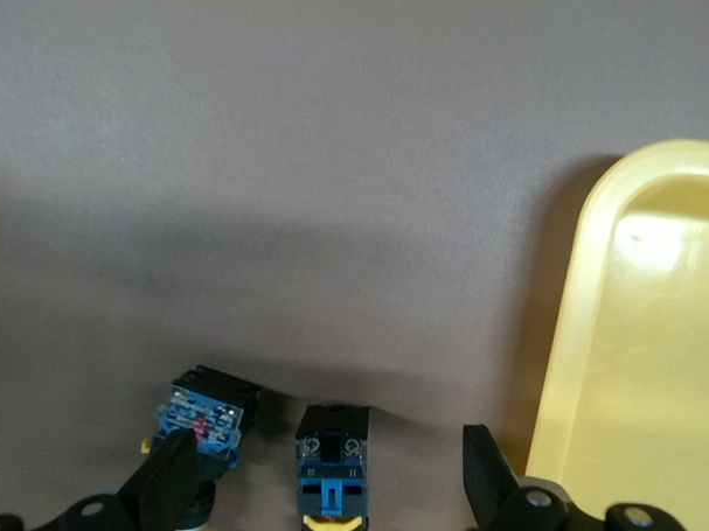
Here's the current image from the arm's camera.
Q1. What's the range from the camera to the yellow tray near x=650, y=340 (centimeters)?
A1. Maybe 19.8 centimeters.

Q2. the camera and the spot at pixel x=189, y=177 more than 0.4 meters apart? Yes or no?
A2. no

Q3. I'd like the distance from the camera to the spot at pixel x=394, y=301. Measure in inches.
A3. It's roughly 8.1 inches from the lens.

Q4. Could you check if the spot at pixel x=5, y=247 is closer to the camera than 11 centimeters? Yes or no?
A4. no

